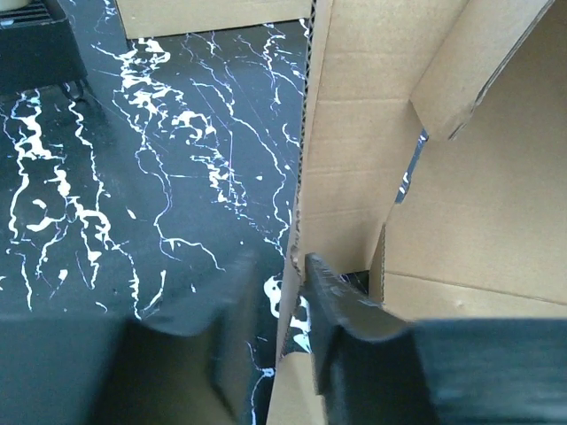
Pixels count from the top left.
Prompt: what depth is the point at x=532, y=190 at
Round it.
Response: 18 cm

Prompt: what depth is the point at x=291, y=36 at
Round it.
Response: 43 cm

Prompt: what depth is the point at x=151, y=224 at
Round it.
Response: 25 cm

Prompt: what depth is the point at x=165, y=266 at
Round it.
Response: 23 cm

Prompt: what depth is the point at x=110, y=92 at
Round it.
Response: 34 cm

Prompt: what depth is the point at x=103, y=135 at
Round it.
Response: 30 cm

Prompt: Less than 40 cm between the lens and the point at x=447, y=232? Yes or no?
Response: yes

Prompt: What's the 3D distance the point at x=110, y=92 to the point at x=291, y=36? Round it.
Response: 23 cm

